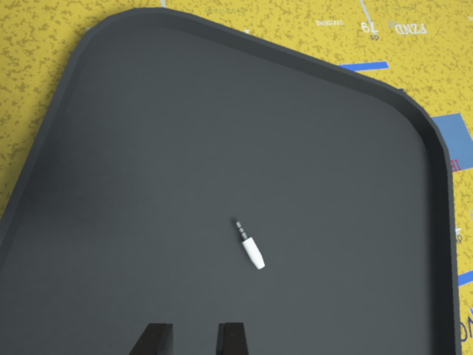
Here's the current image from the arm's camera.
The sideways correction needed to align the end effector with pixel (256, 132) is 0.029 metres right.
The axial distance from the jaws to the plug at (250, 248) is 0.115 metres.
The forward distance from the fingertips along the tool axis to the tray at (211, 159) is 0.138 metres.
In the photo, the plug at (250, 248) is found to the right of the gripper.
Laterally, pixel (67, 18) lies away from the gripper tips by 0.113 metres left.
